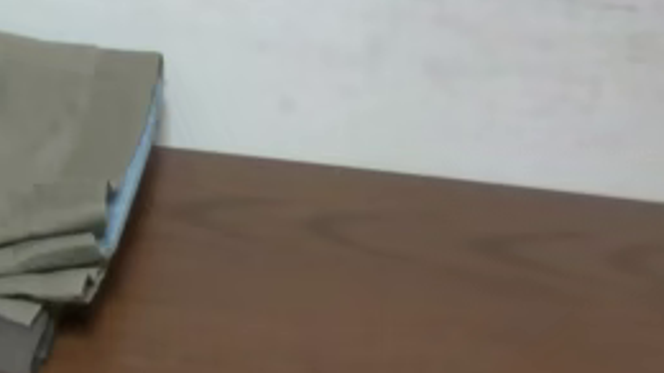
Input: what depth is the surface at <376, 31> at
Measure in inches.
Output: 23 in
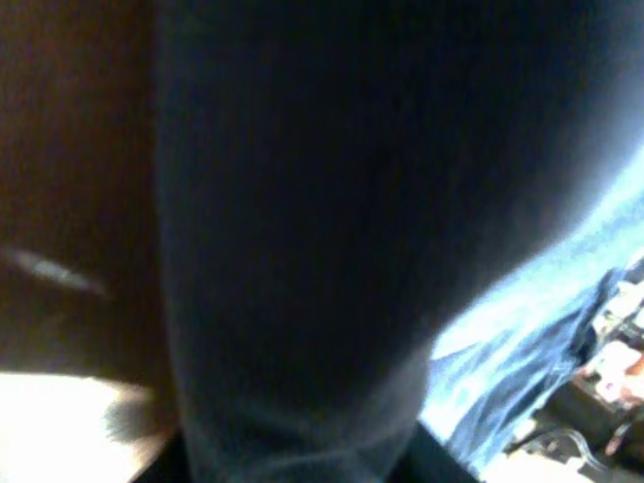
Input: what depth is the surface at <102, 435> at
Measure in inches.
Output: 3 in
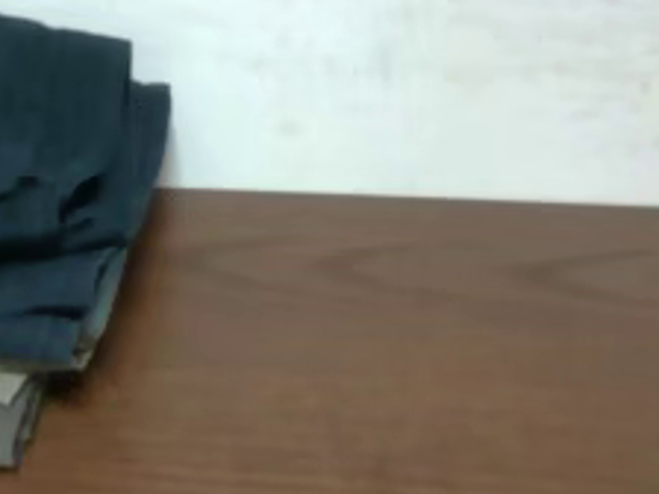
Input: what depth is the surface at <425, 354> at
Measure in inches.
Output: 18 in
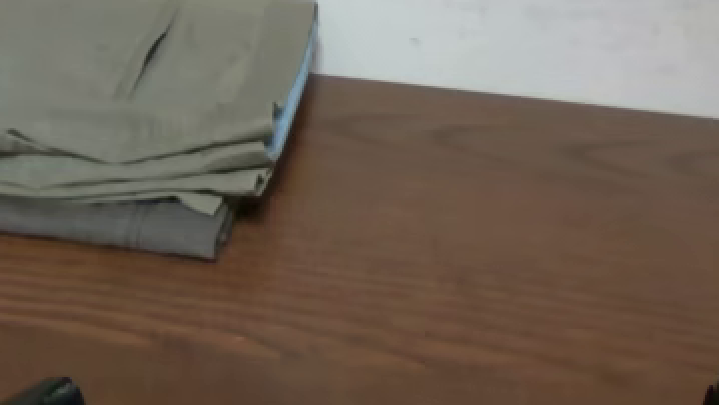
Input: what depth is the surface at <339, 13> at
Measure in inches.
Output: 22 in
